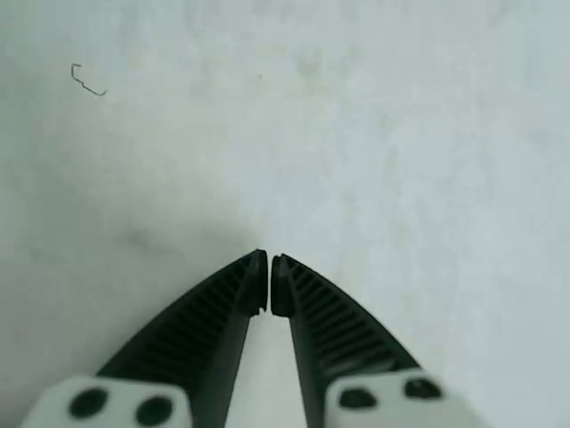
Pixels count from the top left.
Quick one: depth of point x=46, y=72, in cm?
Approximately 12.8 centimeters.
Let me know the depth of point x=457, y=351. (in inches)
Looks like 5.8 inches.
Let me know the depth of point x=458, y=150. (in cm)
It's roughly 15.1 centimeters from the lens.
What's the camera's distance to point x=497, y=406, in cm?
Around 14.7 centimeters.
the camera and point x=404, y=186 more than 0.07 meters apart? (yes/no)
yes
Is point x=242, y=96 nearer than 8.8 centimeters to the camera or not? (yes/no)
no
